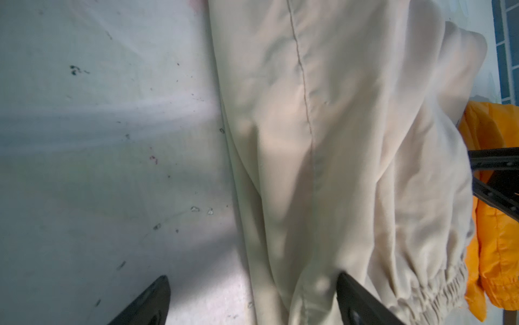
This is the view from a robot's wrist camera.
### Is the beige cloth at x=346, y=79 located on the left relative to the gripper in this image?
No.

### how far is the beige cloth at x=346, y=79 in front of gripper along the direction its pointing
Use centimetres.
The beige cloth at x=346, y=79 is 4.9 cm ahead.

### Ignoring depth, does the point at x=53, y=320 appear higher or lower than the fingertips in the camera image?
The point at x=53, y=320 is lower in the camera image.

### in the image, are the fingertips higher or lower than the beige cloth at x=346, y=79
In the image, the fingertips appear lower than the beige cloth at x=346, y=79.

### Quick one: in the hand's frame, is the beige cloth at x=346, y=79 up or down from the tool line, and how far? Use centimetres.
It's 8.7 cm up.

